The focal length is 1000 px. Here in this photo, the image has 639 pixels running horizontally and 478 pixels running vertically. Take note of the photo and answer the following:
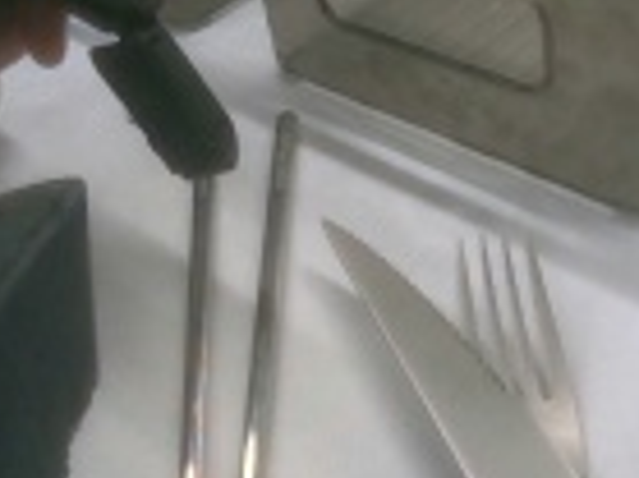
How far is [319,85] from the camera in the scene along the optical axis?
0.337 metres

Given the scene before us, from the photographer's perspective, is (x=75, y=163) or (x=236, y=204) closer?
(x=236, y=204)

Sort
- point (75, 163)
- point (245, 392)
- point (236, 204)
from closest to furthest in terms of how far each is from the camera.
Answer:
point (245, 392)
point (236, 204)
point (75, 163)

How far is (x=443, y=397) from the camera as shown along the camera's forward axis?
0.221m

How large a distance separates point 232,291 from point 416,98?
84mm

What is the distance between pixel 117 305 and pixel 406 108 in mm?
107

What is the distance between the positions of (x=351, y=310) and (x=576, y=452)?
7.0 centimetres

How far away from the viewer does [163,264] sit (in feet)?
0.939

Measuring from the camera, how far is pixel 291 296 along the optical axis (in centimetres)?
26.9

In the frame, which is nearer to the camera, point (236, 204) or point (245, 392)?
point (245, 392)

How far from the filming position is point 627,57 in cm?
23.7

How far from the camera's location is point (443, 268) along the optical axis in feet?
0.882

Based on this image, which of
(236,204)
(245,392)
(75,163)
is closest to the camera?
(245,392)

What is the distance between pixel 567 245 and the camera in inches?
10.53

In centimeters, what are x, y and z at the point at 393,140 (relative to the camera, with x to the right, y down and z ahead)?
(2.3, -3.1, 31.2)

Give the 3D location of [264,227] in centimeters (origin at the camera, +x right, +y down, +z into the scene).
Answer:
(-1.6, -0.4, 29.0)

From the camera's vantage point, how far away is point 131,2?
0.757ft

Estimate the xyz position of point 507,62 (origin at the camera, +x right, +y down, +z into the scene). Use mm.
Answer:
(56, -53, 295)

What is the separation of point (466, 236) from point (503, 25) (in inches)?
2.75

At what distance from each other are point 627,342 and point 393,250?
0.222 feet

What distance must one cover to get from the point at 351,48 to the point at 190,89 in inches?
3.24

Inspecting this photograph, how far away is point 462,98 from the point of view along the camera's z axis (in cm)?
28.9
